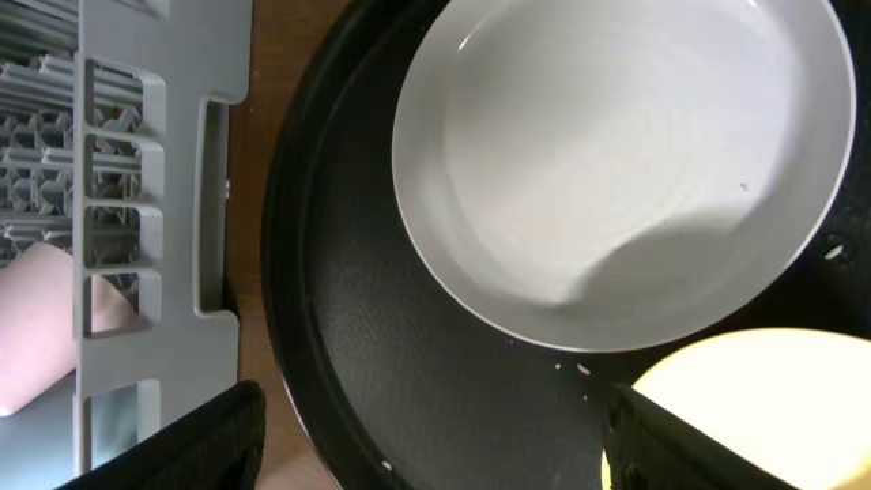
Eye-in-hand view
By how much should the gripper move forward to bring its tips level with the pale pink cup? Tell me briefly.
Close to 14.2 centimetres.
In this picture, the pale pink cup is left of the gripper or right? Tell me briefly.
My answer: left.
